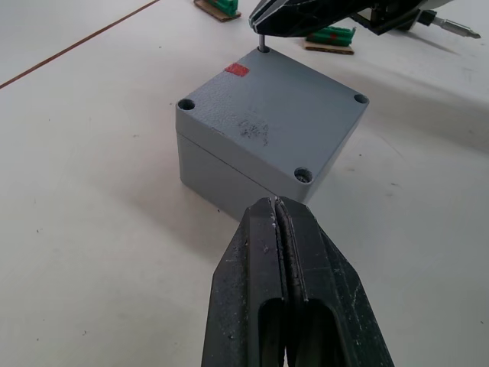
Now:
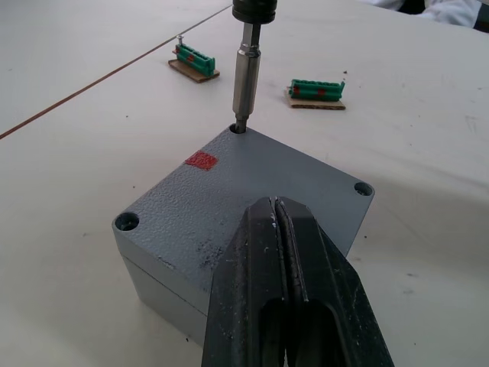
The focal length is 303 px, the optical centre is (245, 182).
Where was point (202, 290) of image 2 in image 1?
[243, 147]
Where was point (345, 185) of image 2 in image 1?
[346, 95]
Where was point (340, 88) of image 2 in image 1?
[351, 33]
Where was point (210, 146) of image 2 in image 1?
[242, 60]
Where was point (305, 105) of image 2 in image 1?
[317, 48]
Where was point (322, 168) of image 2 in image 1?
[331, 83]
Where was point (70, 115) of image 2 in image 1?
[110, 42]
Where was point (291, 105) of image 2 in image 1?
[305, 47]
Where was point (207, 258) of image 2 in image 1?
[245, 130]
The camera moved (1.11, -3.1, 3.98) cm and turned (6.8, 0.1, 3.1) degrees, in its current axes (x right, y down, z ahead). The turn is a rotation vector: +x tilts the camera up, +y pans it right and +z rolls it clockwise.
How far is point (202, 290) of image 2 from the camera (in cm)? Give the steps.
Same point in image 1: (243, 147)
Lens distortion: small
With the camera's turn undone = (243, 147) rotated by (-6.8, -0.1, -3.1) degrees = (242, 183)
Shift in y = 183 - 290 = -107 px
Pixels from centre = 183 - 182 = 1 px
Depth = (focal length * move down - pixels from centre * move ahead) / shift = (303 * (-3.1) - 1 * 3.98) / (-107) = (-939.3 - 3.98) / (-107) = -943.28 / (-107) = 8.8 cm
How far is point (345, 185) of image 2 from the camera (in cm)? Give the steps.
Same point in image 1: (346, 95)
Lens distortion: small
With the camera's turn undone = (346, 95) rotated by (-6.8, -0.1, -3.1) degrees = (339, 128)
Shift in y = 128 - 185 = -57 px
Pixels from centre = 128 - 182 = -54 px
Depth = (focal length * move down - pixels from centre * move ahead) / shift = (303 * (-3.1) - (-54) * 3.98) / (-57) = (-939.3 - (-214.92)) / (-57) = -724.38 / (-57) = 12.7 cm
